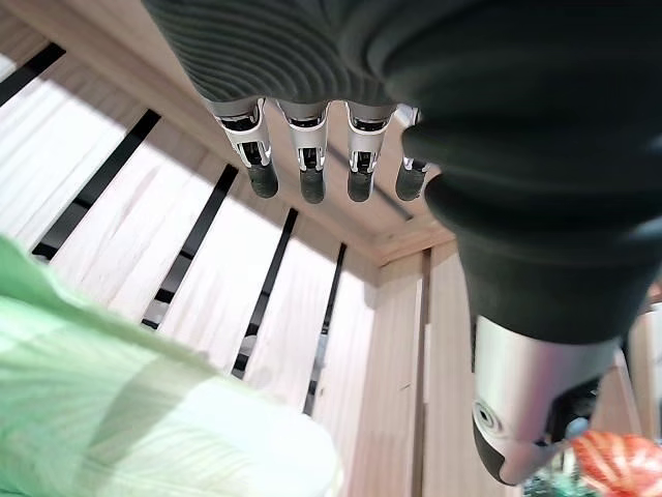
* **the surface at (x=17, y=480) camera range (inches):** 6.2
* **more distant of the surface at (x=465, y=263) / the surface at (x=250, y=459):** surface at (x=250, y=459)
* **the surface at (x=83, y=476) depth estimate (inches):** 6.8
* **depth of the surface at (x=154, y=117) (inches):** 11.6
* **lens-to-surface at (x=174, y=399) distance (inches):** 8.5
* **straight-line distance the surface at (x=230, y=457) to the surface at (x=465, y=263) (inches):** 9.1
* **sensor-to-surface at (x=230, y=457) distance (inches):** 8.9
